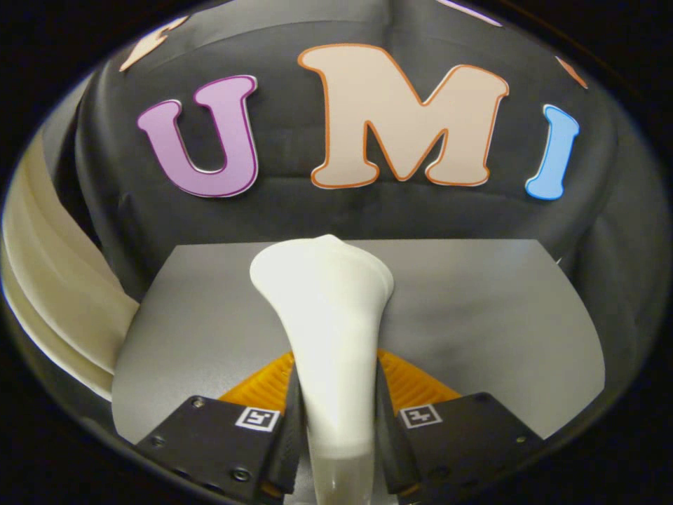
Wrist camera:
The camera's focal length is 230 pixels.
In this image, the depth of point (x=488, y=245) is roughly 326 mm.
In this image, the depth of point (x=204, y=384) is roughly 153 mm.
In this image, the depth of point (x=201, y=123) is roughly 264 mm.
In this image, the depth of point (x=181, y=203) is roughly 391 mm.
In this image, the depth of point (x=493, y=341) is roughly 184 mm.
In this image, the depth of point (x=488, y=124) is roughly 254 mm.
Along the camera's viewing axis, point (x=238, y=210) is 416 mm out.
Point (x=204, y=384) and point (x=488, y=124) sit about 567 mm from each other.
